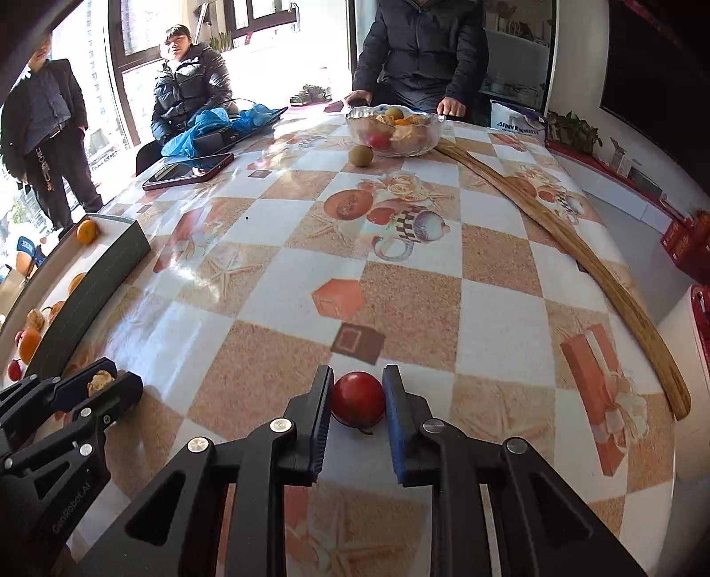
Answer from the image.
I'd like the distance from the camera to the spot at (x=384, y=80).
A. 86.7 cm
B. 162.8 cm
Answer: A
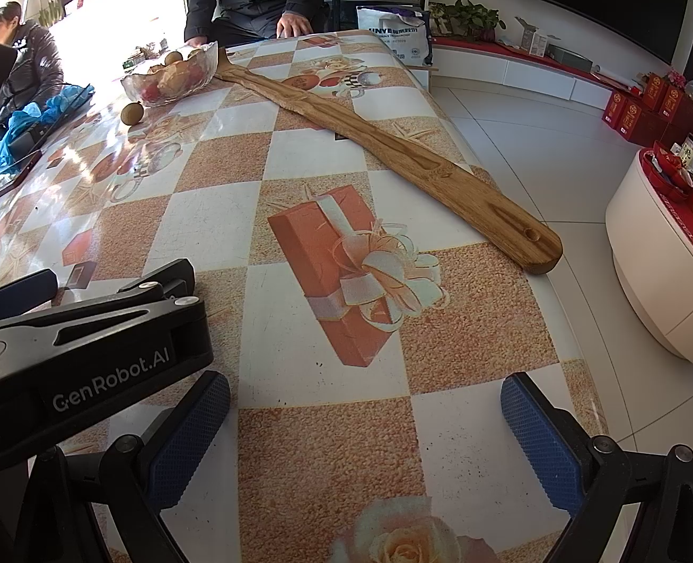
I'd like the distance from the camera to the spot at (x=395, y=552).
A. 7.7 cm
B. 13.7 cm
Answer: A
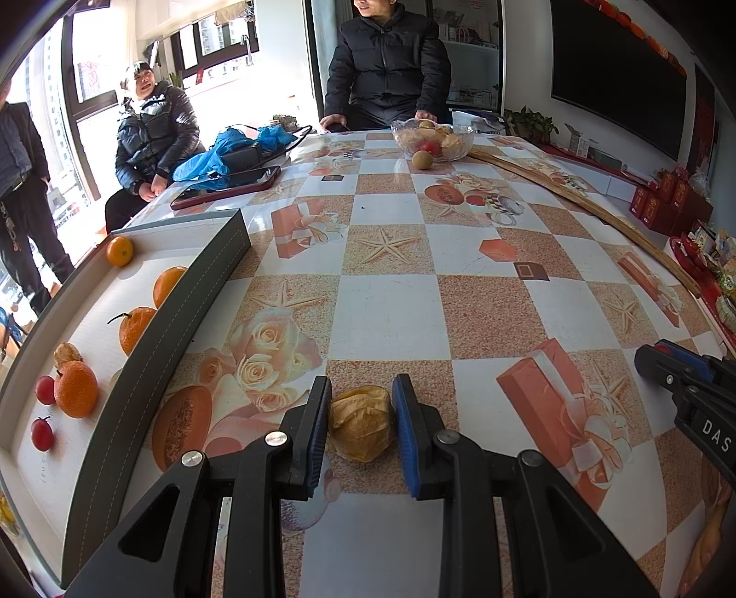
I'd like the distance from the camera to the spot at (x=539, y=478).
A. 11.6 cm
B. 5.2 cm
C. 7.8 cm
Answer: B
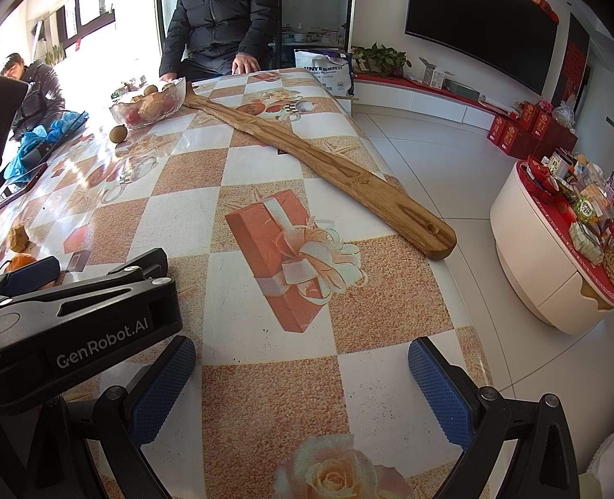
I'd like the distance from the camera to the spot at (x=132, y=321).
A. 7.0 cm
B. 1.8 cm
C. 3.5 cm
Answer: A
